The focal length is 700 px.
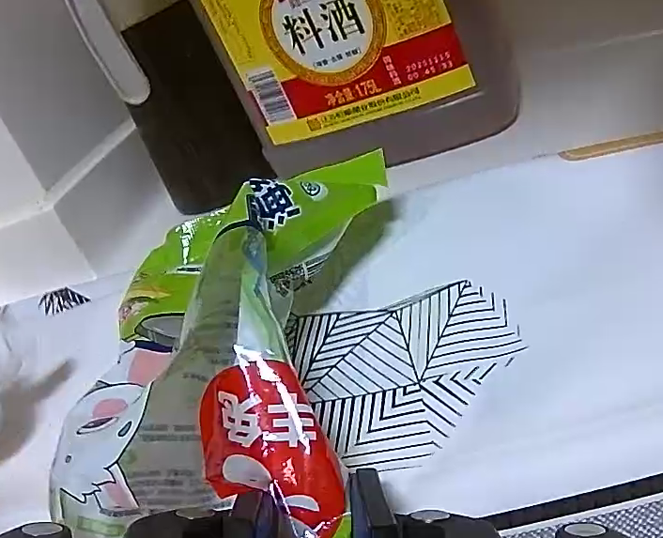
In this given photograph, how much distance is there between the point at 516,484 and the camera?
0.444 feet

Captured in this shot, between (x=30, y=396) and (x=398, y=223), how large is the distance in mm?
165

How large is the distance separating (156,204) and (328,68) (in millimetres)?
163

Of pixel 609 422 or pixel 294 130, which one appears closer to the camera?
pixel 609 422

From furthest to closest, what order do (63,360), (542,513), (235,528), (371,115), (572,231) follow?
(371,115), (63,360), (572,231), (542,513), (235,528)

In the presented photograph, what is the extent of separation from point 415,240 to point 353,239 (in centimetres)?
2.7

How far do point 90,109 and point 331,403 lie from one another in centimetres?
30.1

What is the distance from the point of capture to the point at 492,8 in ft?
1.055

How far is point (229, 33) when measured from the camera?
327mm

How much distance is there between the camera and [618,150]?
215mm

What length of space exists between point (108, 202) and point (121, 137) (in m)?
0.048

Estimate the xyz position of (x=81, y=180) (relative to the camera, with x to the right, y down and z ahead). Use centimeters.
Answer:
(-14.4, -5.2, 38.9)

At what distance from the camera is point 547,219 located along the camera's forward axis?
0.203 metres

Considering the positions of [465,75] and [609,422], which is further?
[465,75]

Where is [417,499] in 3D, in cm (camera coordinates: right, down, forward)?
(1.9, 4.9, 14.5)

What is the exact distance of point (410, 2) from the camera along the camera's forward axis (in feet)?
0.970

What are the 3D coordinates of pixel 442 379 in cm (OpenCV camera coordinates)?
(2.8, 2.7, 17.2)

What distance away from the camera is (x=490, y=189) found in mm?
229

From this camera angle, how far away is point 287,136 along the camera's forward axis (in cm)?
34.9

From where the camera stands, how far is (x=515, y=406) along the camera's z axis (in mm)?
153

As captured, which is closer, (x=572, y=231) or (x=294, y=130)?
(x=572, y=231)

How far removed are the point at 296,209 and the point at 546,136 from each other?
0.563ft

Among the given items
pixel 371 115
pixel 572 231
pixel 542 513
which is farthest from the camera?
pixel 371 115
